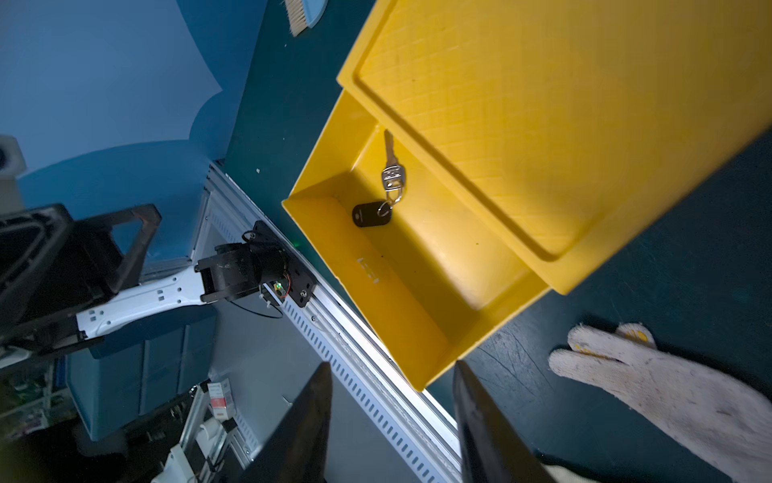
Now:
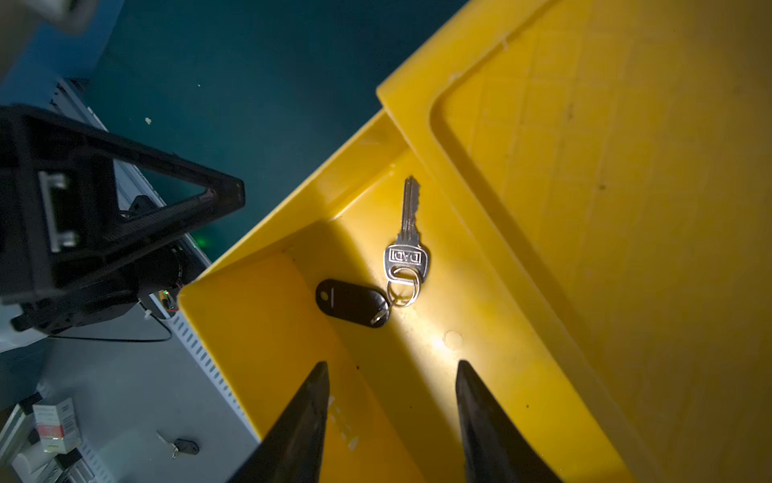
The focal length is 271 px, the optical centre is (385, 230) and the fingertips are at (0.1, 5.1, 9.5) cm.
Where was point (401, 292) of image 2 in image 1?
[394, 196]
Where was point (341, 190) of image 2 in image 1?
[352, 149]
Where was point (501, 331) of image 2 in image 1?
[452, 201]
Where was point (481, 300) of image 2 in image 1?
[437, 187]
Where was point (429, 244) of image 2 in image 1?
[403, 163]
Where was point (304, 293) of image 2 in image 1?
[347, 218]
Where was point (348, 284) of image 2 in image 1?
[367, 203]
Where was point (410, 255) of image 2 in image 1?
[393, 172]
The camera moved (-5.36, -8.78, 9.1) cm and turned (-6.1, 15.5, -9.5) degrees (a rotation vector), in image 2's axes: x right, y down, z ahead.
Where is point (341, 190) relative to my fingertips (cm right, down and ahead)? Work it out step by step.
Match in image 1: (352, 149)
Lens distortion: small, but non-square pixels can throw off triangulation
Depth ≈ 12.6 cm
Right of the camera ≈ -2.1 cm
Down from the camera ≈ -1.7 cm
Offset = (right, down, depth) - fingertips = (-2.1, -1.7, 12.6) - (0.1, 5.1, 9.5) = (-2.2, -6.8, 3.1) cm
Between the fingers? no
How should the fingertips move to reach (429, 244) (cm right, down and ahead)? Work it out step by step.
Match in image 1: (403, 163)
Lens distortion: small, but non-square pixels can throw off triangulation
Depth ≈ 14.3 cm
Right of the camera = (x - centre x) * depth / focal length = (429 - 385) * 14.3 / 271 = 2.3 cm
Down from the camera = (y - centre y) * depth / focal length = (244 - 230) * 14.3 / 271 = 0.7 cm
Offset = (right, down, depth) - fingertips = (2.3, 0.7, 14.3) - (0.1, 5.1, 9.5) = (2.2, -4.4, 4.8) cm
Between the fingers? no
